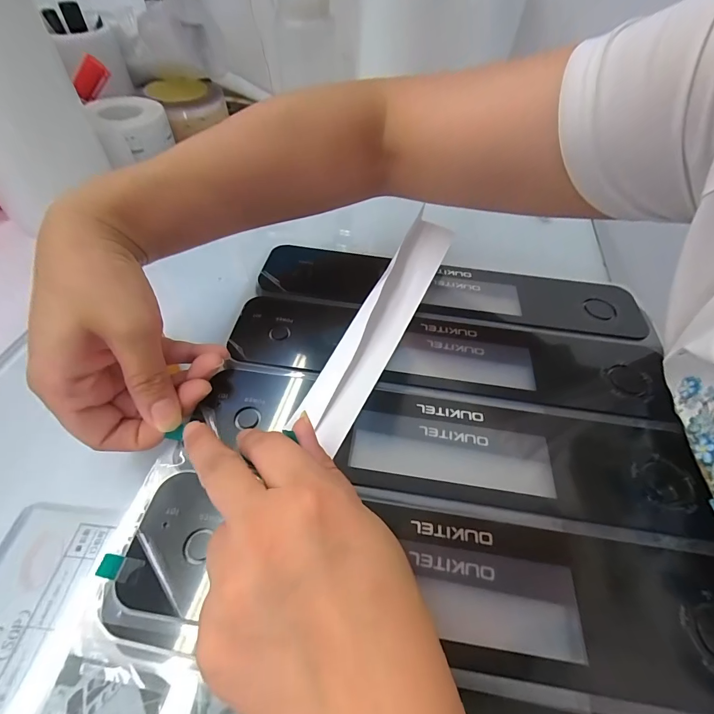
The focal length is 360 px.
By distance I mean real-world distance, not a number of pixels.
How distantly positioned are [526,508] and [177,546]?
0.603ft

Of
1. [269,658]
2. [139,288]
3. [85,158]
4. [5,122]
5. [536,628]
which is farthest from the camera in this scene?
[85,158]

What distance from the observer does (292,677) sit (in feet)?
0.380

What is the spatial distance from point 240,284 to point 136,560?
253mm

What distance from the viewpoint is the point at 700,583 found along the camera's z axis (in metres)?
0.197

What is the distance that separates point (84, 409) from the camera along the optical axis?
188mm

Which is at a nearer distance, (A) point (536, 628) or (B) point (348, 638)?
(B) point (348, 638)

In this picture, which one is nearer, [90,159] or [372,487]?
[372,487]

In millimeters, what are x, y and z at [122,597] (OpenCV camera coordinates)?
(-106, 110, 163)

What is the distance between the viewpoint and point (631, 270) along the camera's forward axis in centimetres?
50.0

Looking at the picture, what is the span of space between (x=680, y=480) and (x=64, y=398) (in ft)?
1.131

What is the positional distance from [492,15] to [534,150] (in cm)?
28.5

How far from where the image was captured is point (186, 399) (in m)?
0.217

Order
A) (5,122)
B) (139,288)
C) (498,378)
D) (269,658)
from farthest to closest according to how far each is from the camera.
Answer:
(5,122) > (498,378) > (139,288) > (269,658)

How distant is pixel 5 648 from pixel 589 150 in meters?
0.397

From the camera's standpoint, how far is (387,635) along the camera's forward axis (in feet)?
0.404

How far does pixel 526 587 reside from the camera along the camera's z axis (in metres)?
0.176

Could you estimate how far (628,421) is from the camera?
23.5 cm

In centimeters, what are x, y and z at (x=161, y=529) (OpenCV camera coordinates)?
(-9.9, 8.7, 18.2)

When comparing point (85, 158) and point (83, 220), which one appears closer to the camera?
point (83, 220)

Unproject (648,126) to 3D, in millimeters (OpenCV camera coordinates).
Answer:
(143, -113, 177)

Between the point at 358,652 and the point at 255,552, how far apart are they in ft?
0.156

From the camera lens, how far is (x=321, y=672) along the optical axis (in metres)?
0.116
